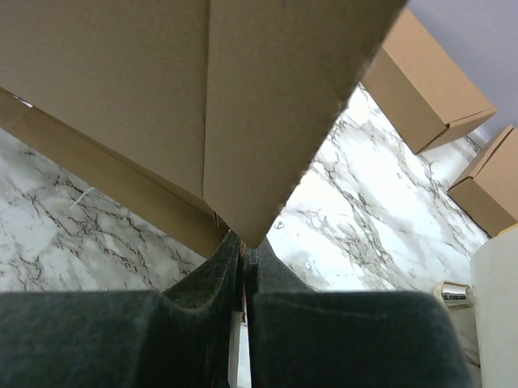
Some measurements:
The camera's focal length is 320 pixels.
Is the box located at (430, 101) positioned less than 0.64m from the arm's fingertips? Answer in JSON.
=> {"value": true}
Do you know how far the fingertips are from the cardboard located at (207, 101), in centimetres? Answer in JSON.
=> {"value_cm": 8.7}
